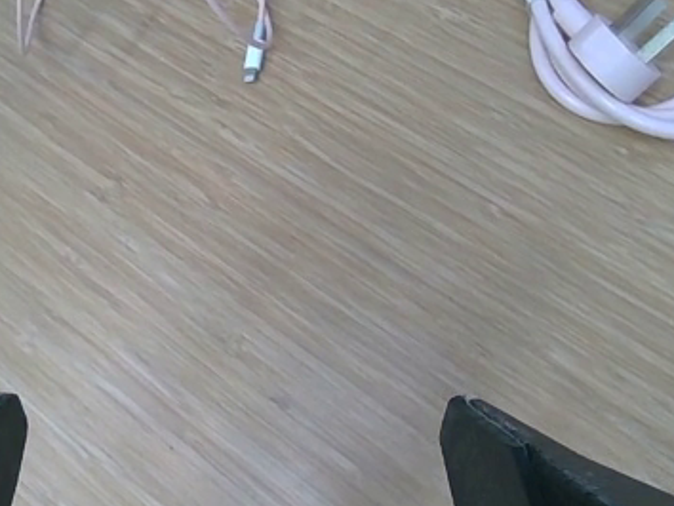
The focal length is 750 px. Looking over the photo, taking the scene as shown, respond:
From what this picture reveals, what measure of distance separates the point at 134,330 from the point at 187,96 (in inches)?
4.82

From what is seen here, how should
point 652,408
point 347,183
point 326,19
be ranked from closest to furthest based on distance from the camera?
point 652,408 → point 347,183 → point 326,19

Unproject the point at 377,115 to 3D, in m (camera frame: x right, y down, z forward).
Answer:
(0.018, -0.064, 0.362)

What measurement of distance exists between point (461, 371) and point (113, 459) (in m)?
0.167

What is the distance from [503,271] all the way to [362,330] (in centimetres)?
6.6

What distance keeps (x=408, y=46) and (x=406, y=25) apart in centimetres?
1.1

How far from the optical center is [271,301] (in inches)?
13.66

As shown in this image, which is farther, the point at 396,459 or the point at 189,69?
the point at 189,69

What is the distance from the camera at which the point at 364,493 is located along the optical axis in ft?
1.043

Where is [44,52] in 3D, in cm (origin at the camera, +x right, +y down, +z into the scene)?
(-16.1, -11.1, 40.5)

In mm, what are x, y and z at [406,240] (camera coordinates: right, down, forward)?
(30, -5, 344)

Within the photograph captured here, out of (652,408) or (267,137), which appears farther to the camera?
(267,137)

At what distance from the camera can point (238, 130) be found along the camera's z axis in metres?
0.372

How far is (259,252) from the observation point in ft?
1.163

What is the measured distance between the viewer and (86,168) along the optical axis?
0.382 metres

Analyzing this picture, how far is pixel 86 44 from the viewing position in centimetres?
40.1

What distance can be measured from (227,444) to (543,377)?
141mm

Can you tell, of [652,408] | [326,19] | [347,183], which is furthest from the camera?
[326,19]

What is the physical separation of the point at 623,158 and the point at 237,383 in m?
0.194

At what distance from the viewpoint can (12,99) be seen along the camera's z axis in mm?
401

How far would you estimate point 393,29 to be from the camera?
372mm

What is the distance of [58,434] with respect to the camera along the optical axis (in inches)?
13.68
